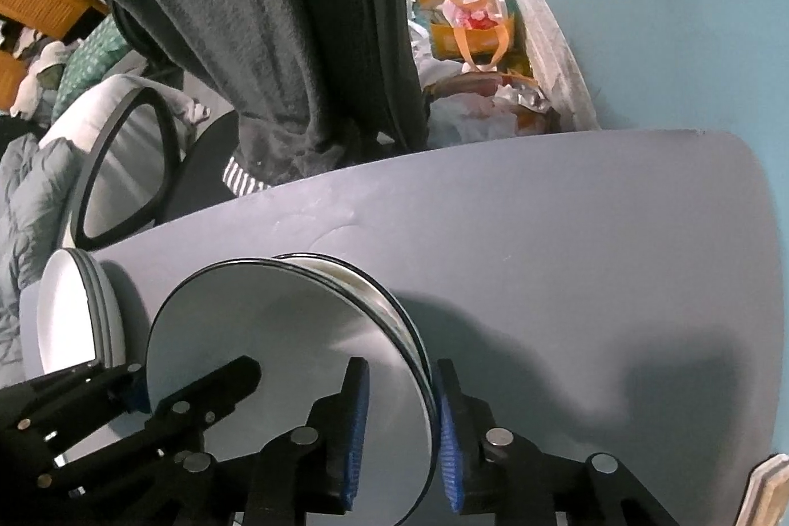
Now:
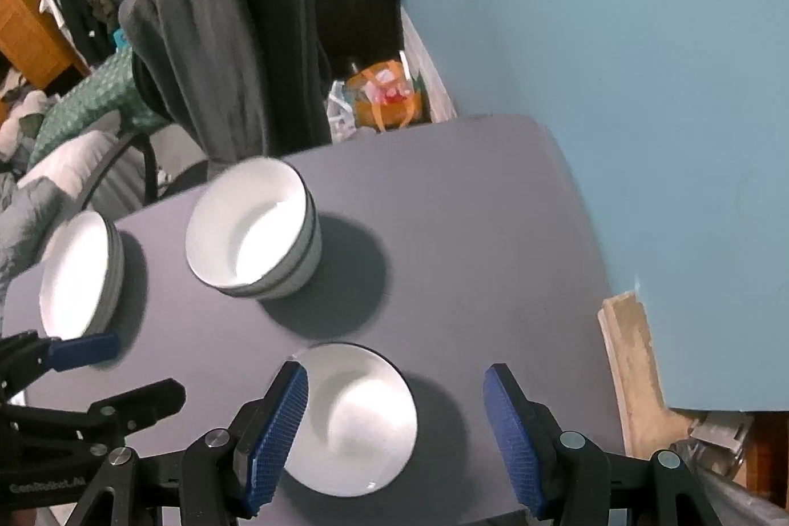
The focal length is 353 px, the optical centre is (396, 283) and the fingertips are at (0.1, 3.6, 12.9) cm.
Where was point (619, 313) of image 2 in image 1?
[774, 495]
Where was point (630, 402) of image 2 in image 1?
out of view
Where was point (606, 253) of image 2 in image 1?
[784, 389]
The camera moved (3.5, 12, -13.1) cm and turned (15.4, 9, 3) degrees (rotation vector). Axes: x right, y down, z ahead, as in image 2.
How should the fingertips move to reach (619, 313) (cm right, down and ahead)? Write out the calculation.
Match in image 1: (774, 495)
Lens distortion: too large to triangulate
Estimated depth: about 23.4 cm
Right of the camera: about 17.3 cm
Down from the camera: about 2.3 cm
Offset = (right, down, depth) - fingertips = (17.3, 2.3, 23.4) - (0.1, 3.6, 12.9) = (17.2, -1.3, 10.5) cm
Between the fingers? no
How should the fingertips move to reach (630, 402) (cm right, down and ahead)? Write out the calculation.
Match in image 1: out of view, so can't triangulate
Estimated depth: about 21.8 cm
Right of the camera: about 18.1 cm
Down from the camera: about 9.2 cm
Offset = (right, down, depth) - fingertips = (18.1, 9.2, 21.8) - (0.1, 3.6, 12.9) = (18.0, 5.6, 8.9) cm
Between the fingers? no
